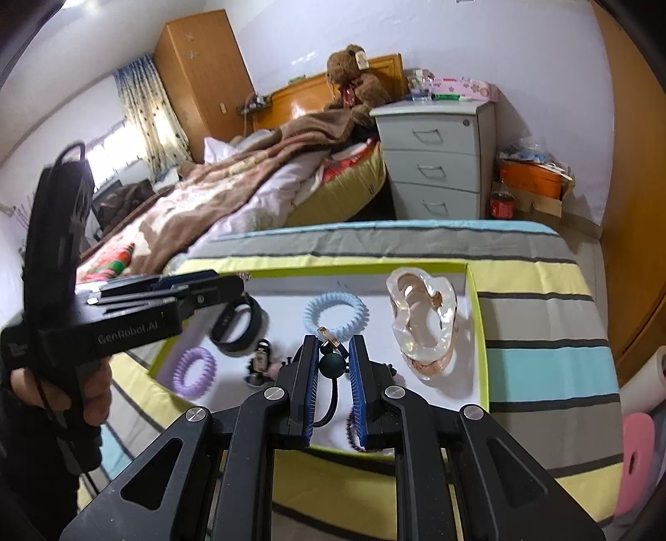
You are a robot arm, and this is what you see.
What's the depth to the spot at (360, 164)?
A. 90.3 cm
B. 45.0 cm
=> A. 90.3 cm
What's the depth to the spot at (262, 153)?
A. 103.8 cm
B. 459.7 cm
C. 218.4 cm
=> A. 103.8 cm
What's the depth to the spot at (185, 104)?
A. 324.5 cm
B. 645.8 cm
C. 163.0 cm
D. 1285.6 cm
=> C. 163.0 cm
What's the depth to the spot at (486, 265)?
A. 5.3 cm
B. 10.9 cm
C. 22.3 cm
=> C. 22.3 cm
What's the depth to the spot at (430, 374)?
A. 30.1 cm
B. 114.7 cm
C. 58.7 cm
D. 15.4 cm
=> D. 15.4 cm
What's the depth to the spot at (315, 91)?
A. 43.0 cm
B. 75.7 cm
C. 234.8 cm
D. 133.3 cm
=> D. 133.3 cm
